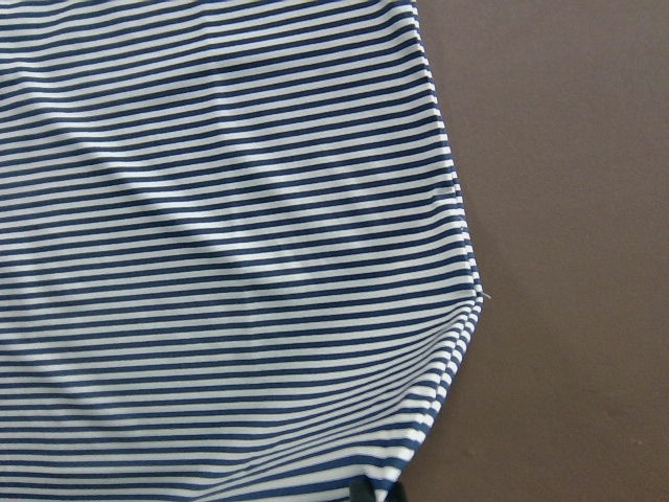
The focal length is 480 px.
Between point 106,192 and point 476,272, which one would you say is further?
point 106,192

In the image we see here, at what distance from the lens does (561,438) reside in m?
0.224

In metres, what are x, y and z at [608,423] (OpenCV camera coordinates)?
(0.126, 0.080, 0.222)

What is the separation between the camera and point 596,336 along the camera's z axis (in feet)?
0.732

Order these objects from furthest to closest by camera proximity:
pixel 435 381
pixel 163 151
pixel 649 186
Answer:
pixel 163 151, pixel 649 186, pixel 435 381

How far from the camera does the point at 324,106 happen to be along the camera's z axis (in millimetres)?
244

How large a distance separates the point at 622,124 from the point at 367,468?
0.189 m

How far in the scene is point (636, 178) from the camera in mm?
222

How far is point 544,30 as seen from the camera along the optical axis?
22.9 centimetres

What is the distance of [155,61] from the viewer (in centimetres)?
26.1

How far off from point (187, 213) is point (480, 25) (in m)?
0.173

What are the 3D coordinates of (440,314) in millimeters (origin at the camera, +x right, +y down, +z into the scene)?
(50, 31, 230)

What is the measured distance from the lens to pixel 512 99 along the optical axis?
0.755 feet

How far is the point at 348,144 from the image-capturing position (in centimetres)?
24.1

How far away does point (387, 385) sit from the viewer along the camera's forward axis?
0.690ft

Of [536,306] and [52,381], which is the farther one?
[52,381]

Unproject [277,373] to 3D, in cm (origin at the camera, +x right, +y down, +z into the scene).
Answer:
(-2.9, 6.2, 24.2)

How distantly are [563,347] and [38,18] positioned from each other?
0.328 metres

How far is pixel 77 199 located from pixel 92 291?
0.051 m

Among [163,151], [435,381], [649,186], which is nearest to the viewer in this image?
[435,381]

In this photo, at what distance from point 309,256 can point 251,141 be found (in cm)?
6.7

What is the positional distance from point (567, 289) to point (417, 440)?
0.360 feet
